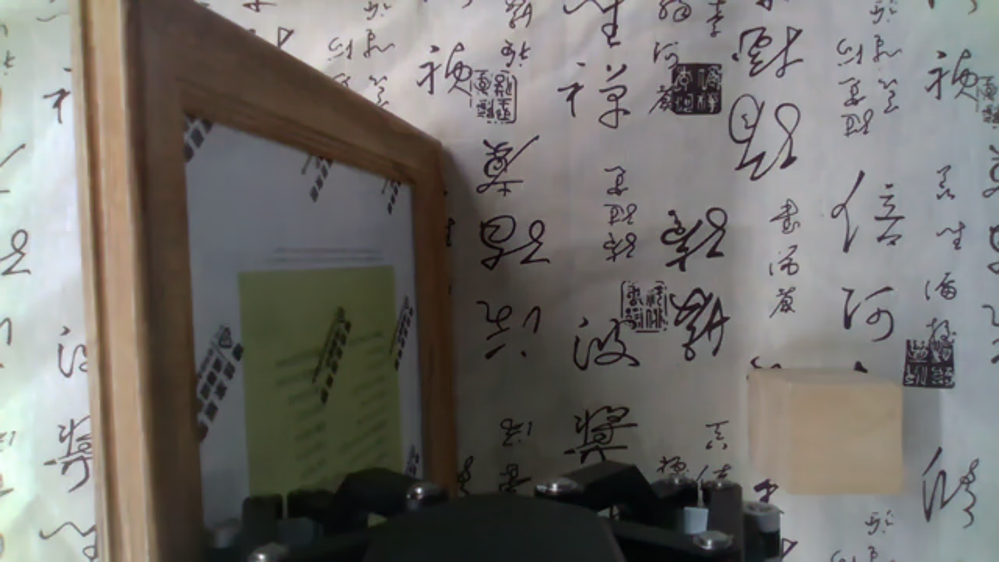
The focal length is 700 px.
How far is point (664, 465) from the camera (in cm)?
42.1
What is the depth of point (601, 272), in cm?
42.0
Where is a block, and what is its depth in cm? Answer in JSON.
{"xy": [823, 411], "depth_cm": 36.5}
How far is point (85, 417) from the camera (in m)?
0.42
